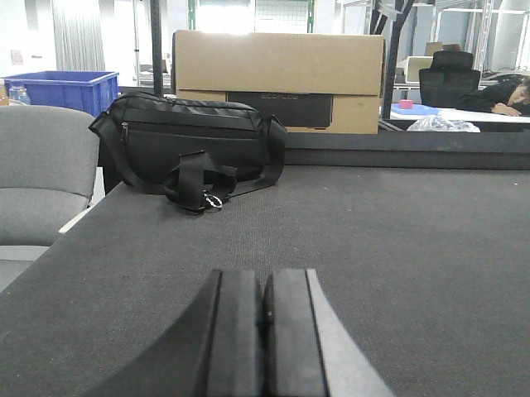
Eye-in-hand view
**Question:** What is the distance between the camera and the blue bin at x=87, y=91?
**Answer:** It's roughly 1441 millimetres from the lens.

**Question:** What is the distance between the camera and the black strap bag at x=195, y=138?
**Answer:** It's roughly 763 millimetres from the lens.

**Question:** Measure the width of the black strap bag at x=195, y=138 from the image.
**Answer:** Best guess: 329 millimetres.

